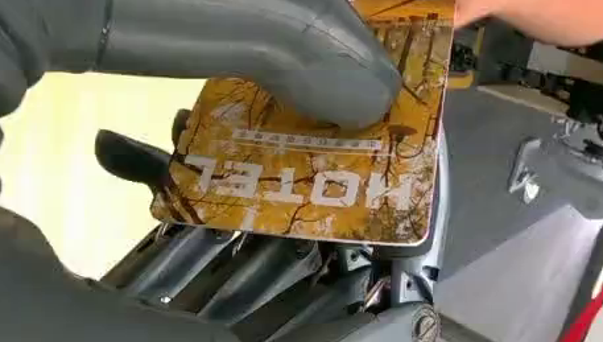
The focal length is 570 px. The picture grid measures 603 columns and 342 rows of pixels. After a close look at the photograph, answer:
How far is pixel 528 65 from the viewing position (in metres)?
2.09

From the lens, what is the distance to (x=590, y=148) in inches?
74.74

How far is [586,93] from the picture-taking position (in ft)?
6.20

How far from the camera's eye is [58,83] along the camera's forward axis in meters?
0.37

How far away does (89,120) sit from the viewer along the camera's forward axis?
398mm
